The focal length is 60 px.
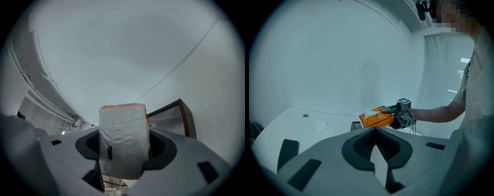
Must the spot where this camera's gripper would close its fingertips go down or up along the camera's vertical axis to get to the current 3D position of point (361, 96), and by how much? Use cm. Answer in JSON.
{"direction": "up", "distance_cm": 6.6}

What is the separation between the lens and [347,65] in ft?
1.442

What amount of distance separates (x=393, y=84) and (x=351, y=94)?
57.5 centimetres

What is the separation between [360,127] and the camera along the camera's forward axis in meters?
0.314

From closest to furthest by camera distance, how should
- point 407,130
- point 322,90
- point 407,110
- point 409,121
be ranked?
point 409,121
point 407,110
point 322,90
point 407,130

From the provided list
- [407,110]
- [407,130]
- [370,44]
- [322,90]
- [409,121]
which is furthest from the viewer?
[407,130]

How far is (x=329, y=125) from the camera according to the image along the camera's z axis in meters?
0.343

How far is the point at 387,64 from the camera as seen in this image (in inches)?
25.42

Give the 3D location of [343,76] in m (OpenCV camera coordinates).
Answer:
(-0.259, -0.188, 0.447)

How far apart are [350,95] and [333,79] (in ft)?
0.681

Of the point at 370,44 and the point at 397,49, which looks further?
the point at 397,49

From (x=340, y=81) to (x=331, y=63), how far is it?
0.167 meters

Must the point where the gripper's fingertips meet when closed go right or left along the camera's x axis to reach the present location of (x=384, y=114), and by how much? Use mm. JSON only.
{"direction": "right", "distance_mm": 48}

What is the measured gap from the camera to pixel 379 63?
591 mm

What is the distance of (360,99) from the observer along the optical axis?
23.20 inches

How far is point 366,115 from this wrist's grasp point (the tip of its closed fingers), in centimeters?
16.4

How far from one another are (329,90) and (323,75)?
126 mm

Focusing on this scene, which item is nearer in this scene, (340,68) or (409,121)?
(409,121)

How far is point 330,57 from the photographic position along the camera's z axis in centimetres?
34.5

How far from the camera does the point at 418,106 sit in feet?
2.325

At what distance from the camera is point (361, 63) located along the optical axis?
1.636ft

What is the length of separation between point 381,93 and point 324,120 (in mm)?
646

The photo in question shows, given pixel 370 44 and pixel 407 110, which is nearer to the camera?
pixel 407 110

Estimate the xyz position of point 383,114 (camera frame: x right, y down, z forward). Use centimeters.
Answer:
(5.2, 7.9, 27.6)

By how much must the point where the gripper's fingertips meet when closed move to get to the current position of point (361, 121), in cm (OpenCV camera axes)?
(-6.4, 5.7, 14.9)

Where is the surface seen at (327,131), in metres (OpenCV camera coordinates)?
(-0.291, 0.213, 0.284)

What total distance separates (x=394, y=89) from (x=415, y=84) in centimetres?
35.5
